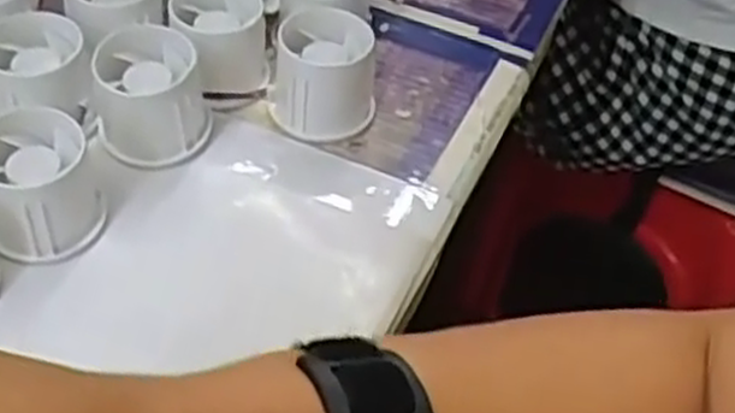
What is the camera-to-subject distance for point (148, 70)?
47.8 cm

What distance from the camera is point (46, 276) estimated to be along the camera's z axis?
43.7 centimetres

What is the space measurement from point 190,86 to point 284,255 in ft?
0.317

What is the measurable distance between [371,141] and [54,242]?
17.4 centimetres

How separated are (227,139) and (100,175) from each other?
0.071 m

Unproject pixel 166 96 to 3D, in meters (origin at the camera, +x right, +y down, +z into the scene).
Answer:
(-0.098, -0.054, 0.459)

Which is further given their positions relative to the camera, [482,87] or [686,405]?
[482,87]

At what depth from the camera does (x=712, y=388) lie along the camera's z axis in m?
0.326

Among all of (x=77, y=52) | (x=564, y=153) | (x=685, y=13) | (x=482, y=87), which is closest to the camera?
(x=77, y=52)

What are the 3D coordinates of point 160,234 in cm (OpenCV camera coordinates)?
(-10.3, 1.4, 46.6)

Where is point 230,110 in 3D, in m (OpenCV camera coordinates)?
(-0.075, -0.053, 0.513)

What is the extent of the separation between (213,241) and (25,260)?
0.089 meters

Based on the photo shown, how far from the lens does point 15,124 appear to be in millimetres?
435

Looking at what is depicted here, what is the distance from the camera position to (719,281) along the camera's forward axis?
1.022m

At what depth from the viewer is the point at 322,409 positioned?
261 mm

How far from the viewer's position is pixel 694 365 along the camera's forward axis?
1.085 feet

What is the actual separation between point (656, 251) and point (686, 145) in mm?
196

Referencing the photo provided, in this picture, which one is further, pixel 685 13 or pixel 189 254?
pixel 685 13

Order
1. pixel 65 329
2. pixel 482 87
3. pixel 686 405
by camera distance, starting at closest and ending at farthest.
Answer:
pixel 686 405
pixel 65 329
pixel 482 87

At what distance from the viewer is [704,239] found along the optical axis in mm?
976

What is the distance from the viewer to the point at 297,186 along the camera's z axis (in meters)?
0.495

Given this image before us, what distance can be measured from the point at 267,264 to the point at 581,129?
1.494 feet
